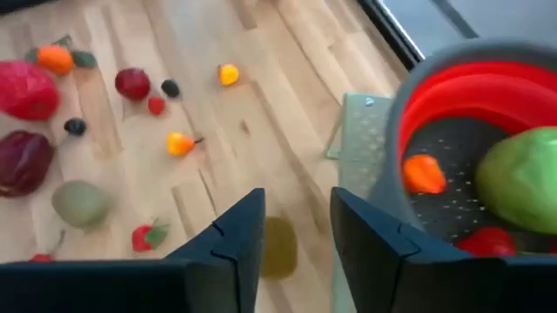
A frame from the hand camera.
What's the depth to the spot at pixel 379,294?
(1) 1.8 cm
(2) 6.9 cm
(3) 3.5 cm
(4) 0.9 cm
-> 2
Determine whether the spot at pixel 227,15 or the spot at pixel 395,104 is closer to the camera.
(1) the spot at pixel 395,104
(2) the spot at pixel 227,15
-> 1
Farther one, the spot at pixel 344,14 or the spot at pixel 451,229?
(1) the spot at pixel 451,229
(2) the spot at pixel 344,14
-> 2
What depth would a depth sensor at the camera report for the spot at pixel 537,104?
(1) 50.7 cm
(2) 22.7 cm
(3) 33.9 cm
(4) 15.2 cm
-> 2
Please compute the straight-line distance between the spot at pixel 227,15 and the spot at pixel 537,104.
(1) 11.3 cm
(2) 44.1 cm
(3) 22.4 cm
-> 2
Tell me if the spot at pixel 114,89 is nearer to the camera than 58 cm.
(1) Yes
(2) No
-> 1
